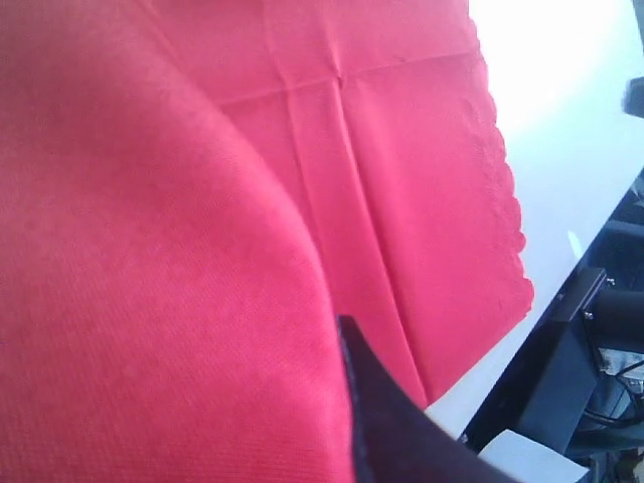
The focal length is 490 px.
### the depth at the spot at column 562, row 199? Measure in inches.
23.3 inches

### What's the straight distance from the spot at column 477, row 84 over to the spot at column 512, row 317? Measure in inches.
9.1 inches

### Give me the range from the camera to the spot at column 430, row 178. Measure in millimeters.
430 millimeters

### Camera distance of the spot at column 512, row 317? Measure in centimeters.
49.4 centimeters

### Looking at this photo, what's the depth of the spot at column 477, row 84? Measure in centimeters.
48.4 centimeters

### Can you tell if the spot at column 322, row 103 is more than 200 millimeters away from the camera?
Yep

